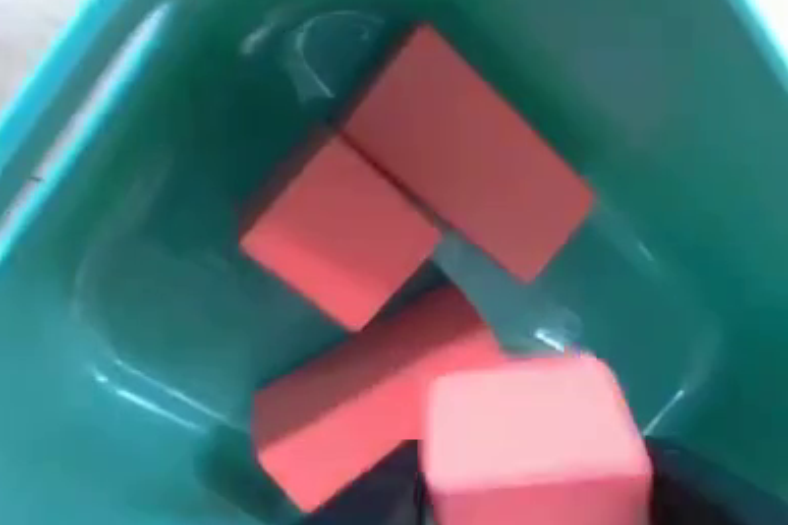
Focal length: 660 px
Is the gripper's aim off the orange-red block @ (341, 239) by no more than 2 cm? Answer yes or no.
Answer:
no
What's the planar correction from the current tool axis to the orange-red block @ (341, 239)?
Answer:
3.8 cm to the left and 3.0 cm up
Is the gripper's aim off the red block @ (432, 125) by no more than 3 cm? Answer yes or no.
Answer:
no
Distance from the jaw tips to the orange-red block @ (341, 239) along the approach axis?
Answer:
3.8 cm
